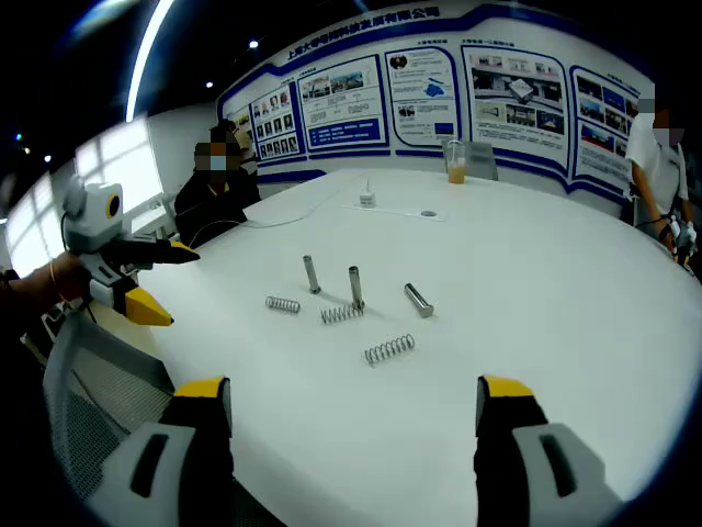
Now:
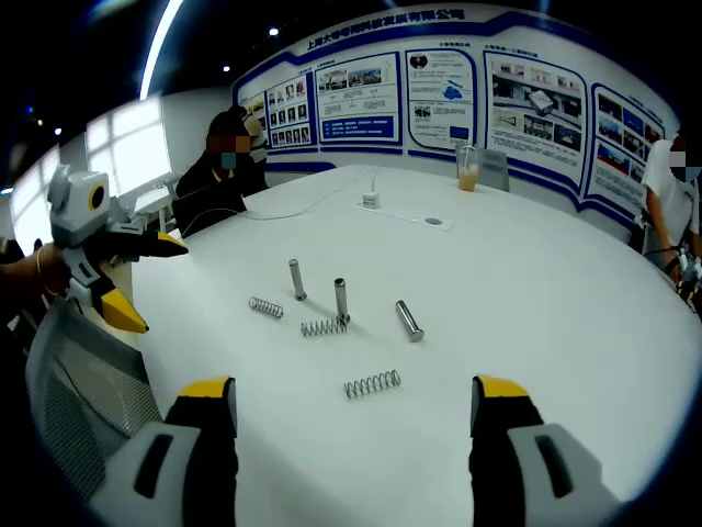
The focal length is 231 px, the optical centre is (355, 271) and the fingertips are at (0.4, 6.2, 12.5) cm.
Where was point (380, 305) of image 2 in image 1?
[390, 290]
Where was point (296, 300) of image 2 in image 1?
[312, 294]
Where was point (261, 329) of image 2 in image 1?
[279, 325]
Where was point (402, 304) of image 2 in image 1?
[410, 287]
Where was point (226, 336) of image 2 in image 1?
[246, 334]
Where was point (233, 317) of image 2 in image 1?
[250, 318]
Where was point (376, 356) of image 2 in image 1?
[393, 332]
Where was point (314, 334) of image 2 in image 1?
[333, 320]
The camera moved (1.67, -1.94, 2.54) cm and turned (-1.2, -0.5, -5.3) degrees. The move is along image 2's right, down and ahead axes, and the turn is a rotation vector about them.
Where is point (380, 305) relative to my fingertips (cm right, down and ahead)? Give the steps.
Match in image 1: (390, 290)
Lens distortion: small
With the camera's turn undone = (390, 290) rotated by (1.2, 0.5, 5.3) degrees = (390, 288)
Shift in y = 288 − 305 = -17 px
Pixels from centre = 288 − 271 = 17 px
Depth = (focal length × move down − pixels from centre × move ahead) / shift = (231 × (-1.94) − 17 × 2.54) / (-17) = (-448.14 − 43.18) / (-17) = -491.32 / (-17) = 28.9 cm
Right of the camera = (x − centre x) × depth / focal length = (380 − 355) × 28.9 / 231 = 3.1 cm
Down from the camera = (y − centre y) × depth / focal length = (305 − 271) × 28.9 / 231 = 4.3 cm
From the fingertips = (right, down, depth) − fingertips = (3.1, 4.3, 28.9) − (0.4, 6.2, 12.5) = (2.7, -1.9, 16.4) cm
Would closing now pinch that exact spot? no
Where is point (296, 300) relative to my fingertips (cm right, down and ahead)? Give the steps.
Match in image 1: (312, 294)
Lens distortion: too large to triangulate
Estimated depth ≈ 30.5 cm
Right of the camera = (x − centre x) × depth / focal length = (296 − 355) × 30.5 / 231 = -7.8 cm
Down from the camera = (y − centre y) × depth / focal length = (300 − 271) × 30.5 / 231 = 3.8 cm
From the fingertips = (right, down, depth) − fingertips = (-7.8, 3.8, 30.5) − (0.4, 6.2, 12.5) = (-8.2, -2.4, 18.0) cm
Would closing now pinch that exact spot? no
